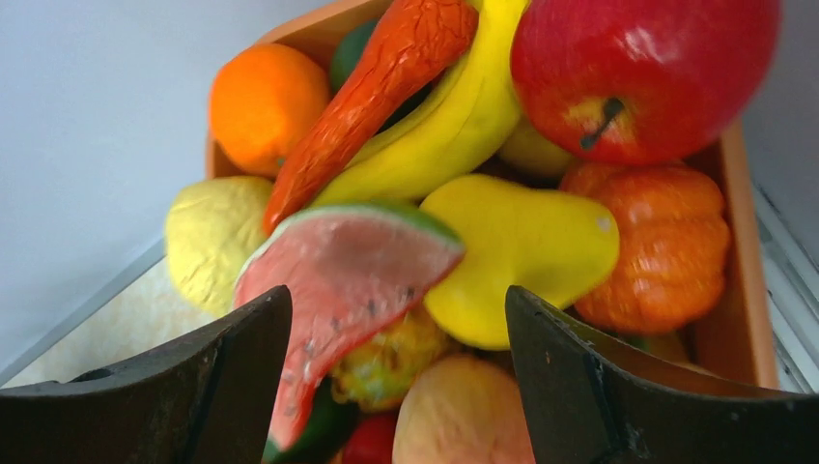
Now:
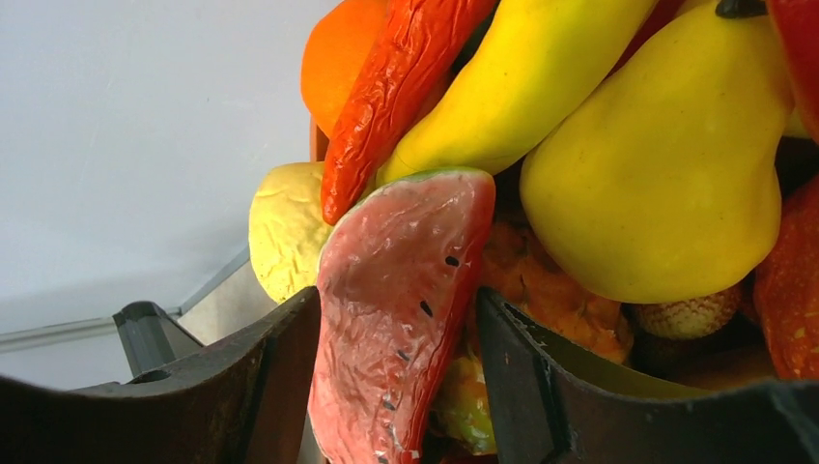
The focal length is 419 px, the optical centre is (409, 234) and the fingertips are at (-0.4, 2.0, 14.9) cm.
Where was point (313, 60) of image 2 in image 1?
[223, 94]
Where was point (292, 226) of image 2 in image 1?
[216, 230]
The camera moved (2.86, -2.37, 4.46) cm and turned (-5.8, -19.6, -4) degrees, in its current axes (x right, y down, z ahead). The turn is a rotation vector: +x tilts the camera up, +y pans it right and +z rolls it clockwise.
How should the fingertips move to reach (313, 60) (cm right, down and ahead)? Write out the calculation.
In image 1: (223, 94)
Lens distortion: small
With the camera's turn undone = (223, 94) rotated by (5.8, 19.6, 4) degrees = (384, 51)
Shift in x = 384 − 313 = 71 px
Pixels from centre = 384 − 409 = -25 px
Depth = (focal length × move right − pixels from centre × move ahead) / shift = (419 × 2.86 − (-25) × 4.46) / 71 = (1198.34 − (-111.5)) / 71 = 1309.84 / 71 = 18.4 cm
Right of the camera = (x − centre x) × depth / focal length = (313 − 409) × 18.4 / 419 = -4.2 cm
Down from the camera = (y − centre y) × depth / focal length = (60 − 234) × 18.4 / 419 = -7.6 cm
Offset = (right, down, depth) − fingertips = (-4.2, -7.6, 18.4) − (-0.4, 2.0, 14.9) = (-3.8, -9.6, 3.5) cm
Between the fingers? no
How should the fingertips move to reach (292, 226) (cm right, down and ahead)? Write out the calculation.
In image 1: (216, 230)
Lens distortion: small
With the camera's turn undone = (216, 230) rotated by (5.8, 19.6, 4) degrees = (373, 182)
Shift in x = 373 − 292 = 81 px
Pixels from centre = 373 − 409 = -36 px
Depth = (focal length × move right − pixels from centre × move ahead) / shift = (419 × 2.86 − (-36) × 4.46) / 81 = (1198.34 − (-160.56)) / 81 = 1358.9 / 81 = 16.8 cm
Right of the camera = (x − centre x) × depth / focal length = (292 − 409) × 16.8 / 419 = -4.7 cm
Down from the camera = (y − centre y) × depth / focal length = (226 − 234) × 16.8 / 419 = -0.3 cm
Offset = (right, down, depth) − fingertips = (-4.7, -0.3, 16.8) − (-0.4, 2.0, 14.9) = (-4.3, -2.3, 1.9) cm
Between the fingers? no
